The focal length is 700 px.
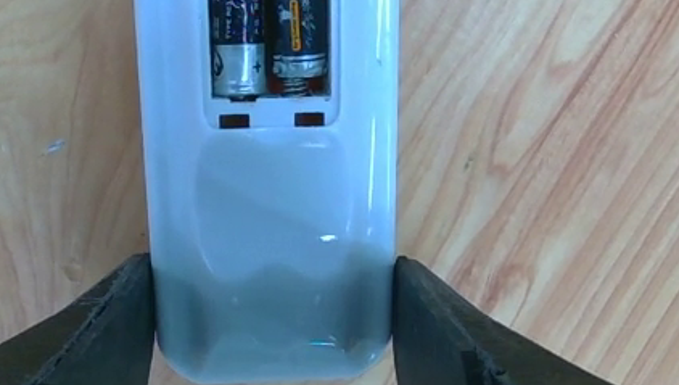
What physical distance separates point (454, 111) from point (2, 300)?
10.7cm

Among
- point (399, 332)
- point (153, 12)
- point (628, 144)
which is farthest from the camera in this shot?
point (628, 144)

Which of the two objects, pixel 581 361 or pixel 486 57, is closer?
pixel 486 57

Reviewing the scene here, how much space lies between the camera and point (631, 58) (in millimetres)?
155

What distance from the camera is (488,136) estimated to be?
0.154 meters

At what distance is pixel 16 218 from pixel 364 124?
0.077 metres

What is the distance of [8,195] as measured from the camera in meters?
0.142

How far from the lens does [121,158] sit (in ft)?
0.470

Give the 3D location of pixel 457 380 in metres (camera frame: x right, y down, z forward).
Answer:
(0.016, 0.026, 0.098)

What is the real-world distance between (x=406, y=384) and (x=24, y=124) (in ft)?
0.303

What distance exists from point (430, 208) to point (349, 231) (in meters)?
0.030

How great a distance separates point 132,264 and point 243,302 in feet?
0.075

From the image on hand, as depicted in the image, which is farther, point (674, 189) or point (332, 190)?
point (674, 189)

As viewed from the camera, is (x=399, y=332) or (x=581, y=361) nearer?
(x=399, y=332)

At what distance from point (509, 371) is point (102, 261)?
0.093 meters

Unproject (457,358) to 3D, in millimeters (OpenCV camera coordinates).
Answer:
(16, 23, 99)

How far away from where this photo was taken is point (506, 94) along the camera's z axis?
0.500 ft

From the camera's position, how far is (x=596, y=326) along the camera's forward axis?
170 mm

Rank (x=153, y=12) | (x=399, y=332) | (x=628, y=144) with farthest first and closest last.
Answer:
(x=628, y=144), (x=399, y=332), (x=153, y=12)

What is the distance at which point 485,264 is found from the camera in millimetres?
161

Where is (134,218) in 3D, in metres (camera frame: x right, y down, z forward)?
(-0.044, 0.006, 0.147)

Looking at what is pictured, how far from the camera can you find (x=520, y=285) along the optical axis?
0.539ft

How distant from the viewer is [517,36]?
15.0 cm
